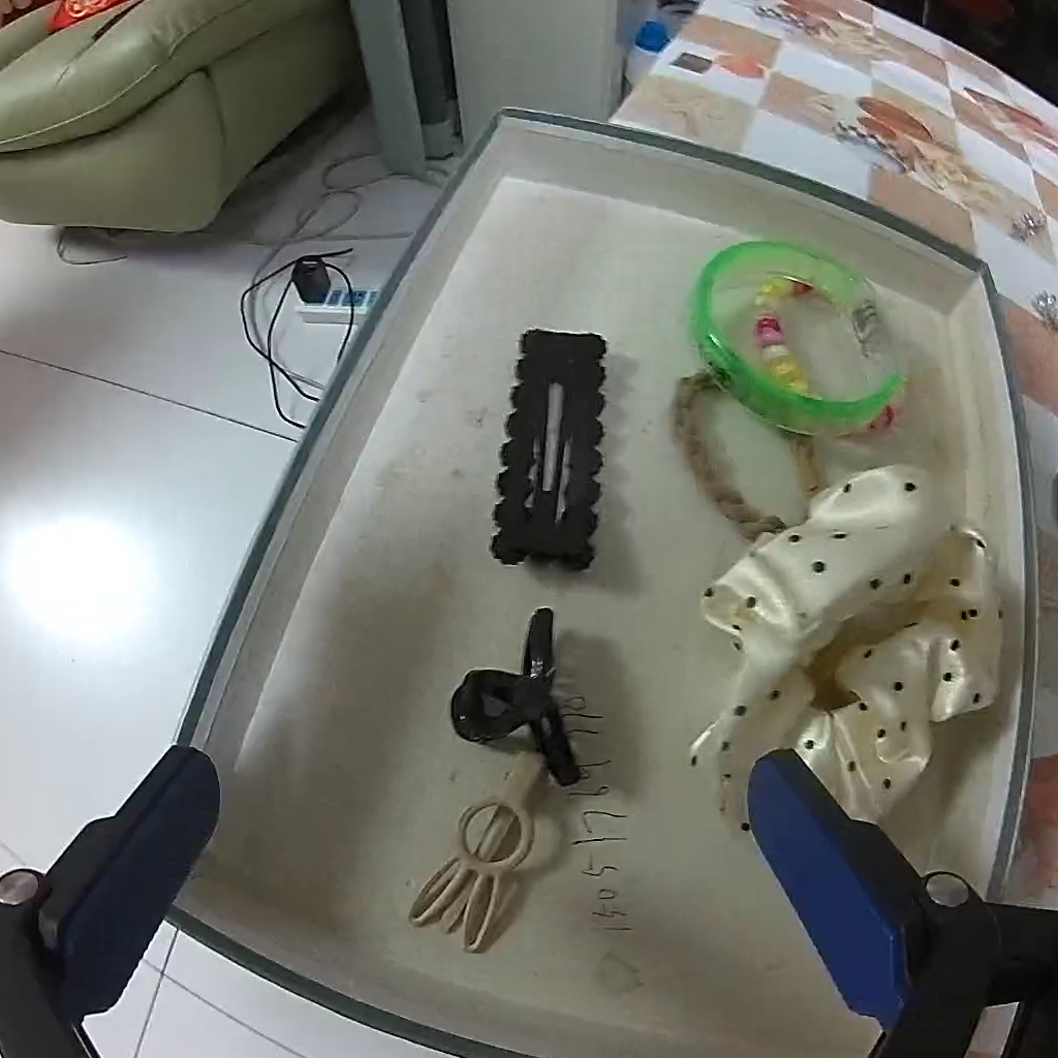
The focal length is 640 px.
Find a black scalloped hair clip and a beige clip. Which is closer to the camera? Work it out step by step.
Black scalloped hair clip: pixel (553, 453), depth ≈ 17.9 cm
Beige clip: pixel (486, 861), depth ≈ 14.7 cm
Depths: 14.7 < 17.9
Closer to the camera: beige clip
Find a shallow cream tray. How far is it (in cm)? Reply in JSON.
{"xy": [372, 442], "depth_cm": 19.4}
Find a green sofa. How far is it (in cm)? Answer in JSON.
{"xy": [145, 70], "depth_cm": 51.4}
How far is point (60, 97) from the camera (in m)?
0.568
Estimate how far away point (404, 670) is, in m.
0.170
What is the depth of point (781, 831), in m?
0.092
